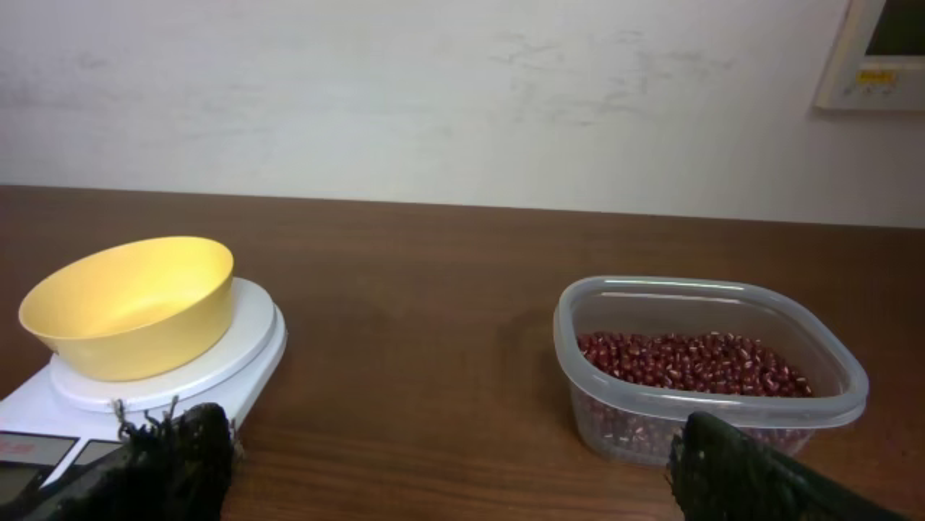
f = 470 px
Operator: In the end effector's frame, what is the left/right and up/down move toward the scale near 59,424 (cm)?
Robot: To center the scale near 59,424 on the tool axis, the gripper moves 24.0 cm left and 13.5 cm down.
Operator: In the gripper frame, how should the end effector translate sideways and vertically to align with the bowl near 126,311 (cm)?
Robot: The alignment correction needed for the bowl near 126,311 in gripper coordinates is 24.6 cm left and 10.6 cm down.
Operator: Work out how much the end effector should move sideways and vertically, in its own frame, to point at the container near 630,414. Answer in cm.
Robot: The gripper should go 9.2 cm right and 10.9 cm down.
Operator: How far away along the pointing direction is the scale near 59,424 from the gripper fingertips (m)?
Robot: Looks like 0.139 m.
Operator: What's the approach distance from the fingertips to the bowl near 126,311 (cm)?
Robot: It's 22.2 cm.
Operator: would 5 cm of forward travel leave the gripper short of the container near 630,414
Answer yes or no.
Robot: Yes.
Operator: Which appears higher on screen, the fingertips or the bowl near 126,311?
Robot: The bowl near 126,311 is higher in the picture.
